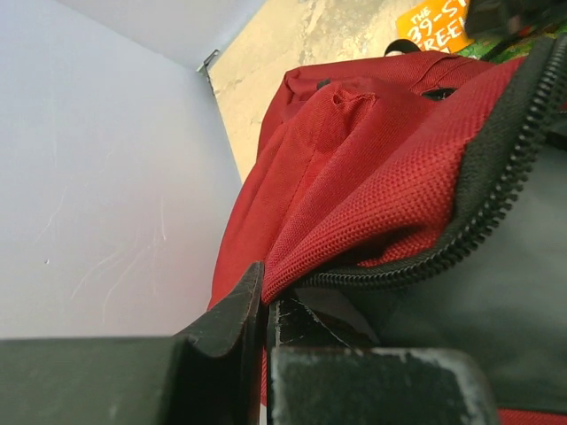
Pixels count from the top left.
camera-nearest of pixel (24, 301) and pixel (353, 13): pixel (24, 301)
camera-to-pixel (89, 151) distance: 40.4 centimeters
depth reading for pixel (63, 274): 32.2 centimeters
extra depth of pixel (115, 264) over pixel (43, 302): 6.3 centimeters
